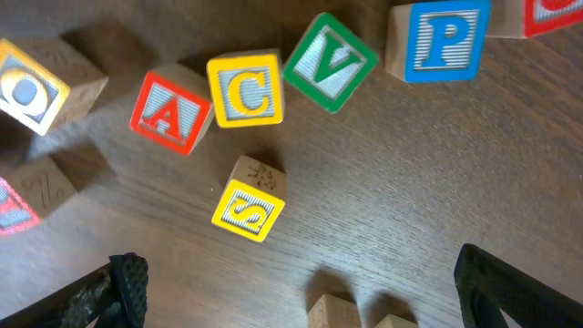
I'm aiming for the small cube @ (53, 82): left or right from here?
Left, that's it.
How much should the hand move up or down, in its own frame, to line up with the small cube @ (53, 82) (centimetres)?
For the arm to point straight at the small cube @ (53, 82), its up/down shift in gripper coordinates is 4.8 cm up.
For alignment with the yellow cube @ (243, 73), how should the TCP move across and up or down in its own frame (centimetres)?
Aligning the claw with the yellow cube @ (243, 73) in the gripper's own frame takes 2.0 cm to the left and 5.2 cm up.
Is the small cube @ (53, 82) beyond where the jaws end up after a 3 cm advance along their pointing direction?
Yep
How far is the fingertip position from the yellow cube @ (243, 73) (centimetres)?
Around 8.0 cm, I'd say.
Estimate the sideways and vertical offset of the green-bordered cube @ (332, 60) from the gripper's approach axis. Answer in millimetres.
The gripper should go 18 mm to the right and 57 mm up.
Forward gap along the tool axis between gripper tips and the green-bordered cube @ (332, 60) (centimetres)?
It's 5.8 cm.
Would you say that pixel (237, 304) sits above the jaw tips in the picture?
Nope.
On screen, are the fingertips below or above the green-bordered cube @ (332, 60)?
The fingertips appear below the green-bordered cube @ (332, 60) in the image.
